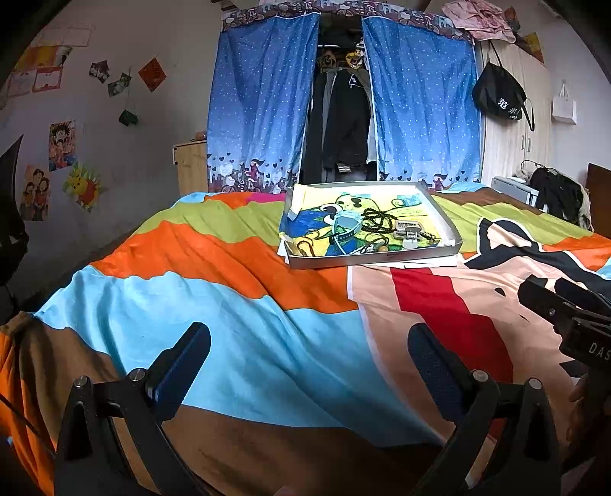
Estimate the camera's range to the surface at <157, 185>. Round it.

202 centimeters

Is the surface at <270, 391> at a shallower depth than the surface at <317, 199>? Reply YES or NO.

YES

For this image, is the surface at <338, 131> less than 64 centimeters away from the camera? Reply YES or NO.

NO

